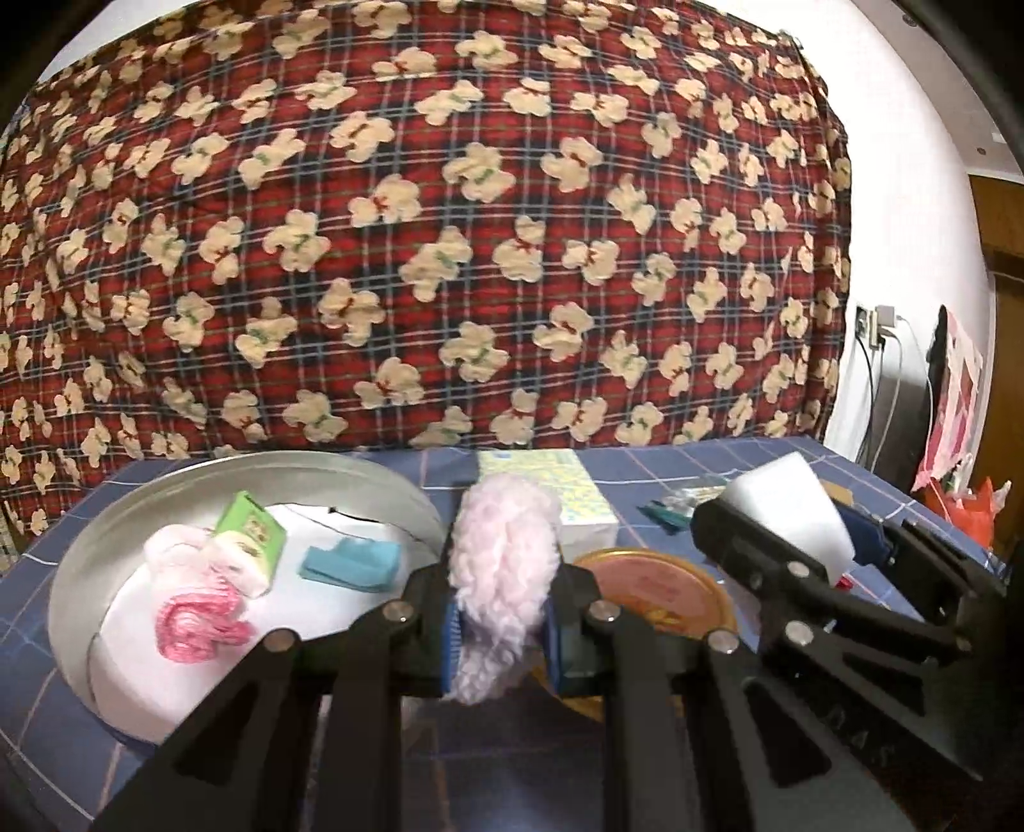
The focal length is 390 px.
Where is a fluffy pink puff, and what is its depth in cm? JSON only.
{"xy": [503, 564], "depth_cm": 9.0}
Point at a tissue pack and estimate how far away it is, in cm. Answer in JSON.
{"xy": [576, 493], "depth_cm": 28.0}
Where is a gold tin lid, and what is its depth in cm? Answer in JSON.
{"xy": [659, 595], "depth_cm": 17.7}
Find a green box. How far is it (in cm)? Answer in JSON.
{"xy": [250, 531], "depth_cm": 22.0}
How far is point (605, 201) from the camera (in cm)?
39.9
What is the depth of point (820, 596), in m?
0.063
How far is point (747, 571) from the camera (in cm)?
9.0
